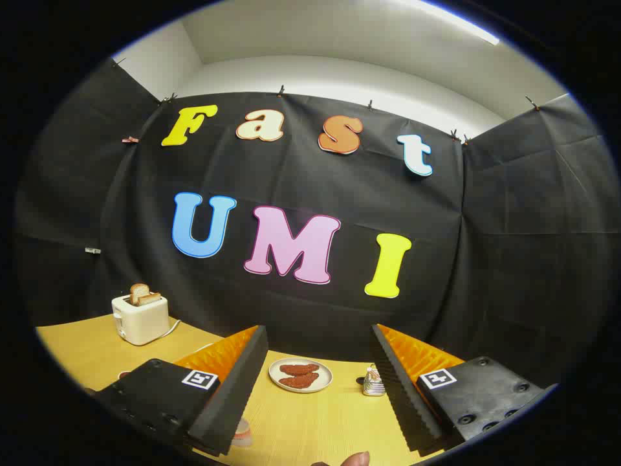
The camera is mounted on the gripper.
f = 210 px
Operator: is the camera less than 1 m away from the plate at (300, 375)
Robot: yes
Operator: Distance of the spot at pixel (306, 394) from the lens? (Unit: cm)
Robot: approximately 43.6 cm
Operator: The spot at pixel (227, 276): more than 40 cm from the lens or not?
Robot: yes
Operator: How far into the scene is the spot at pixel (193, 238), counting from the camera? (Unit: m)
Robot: approximately 0.840 m
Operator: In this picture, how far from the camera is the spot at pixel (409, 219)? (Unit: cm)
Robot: approximately 83.9 cm
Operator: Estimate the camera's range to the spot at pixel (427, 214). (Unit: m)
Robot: approximately 0.843 m
